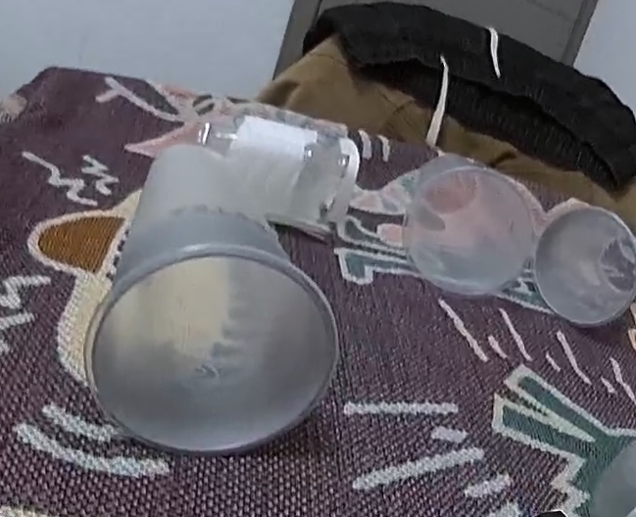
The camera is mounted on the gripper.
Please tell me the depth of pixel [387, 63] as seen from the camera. 739 mm.
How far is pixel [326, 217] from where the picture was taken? 399 mm.
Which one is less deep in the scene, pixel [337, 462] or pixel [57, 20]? Pixel [337, 462].
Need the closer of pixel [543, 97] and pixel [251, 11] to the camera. Pixel [543, 97].
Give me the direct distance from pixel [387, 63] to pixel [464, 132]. 136 mm.
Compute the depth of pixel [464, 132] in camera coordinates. 774 mm.
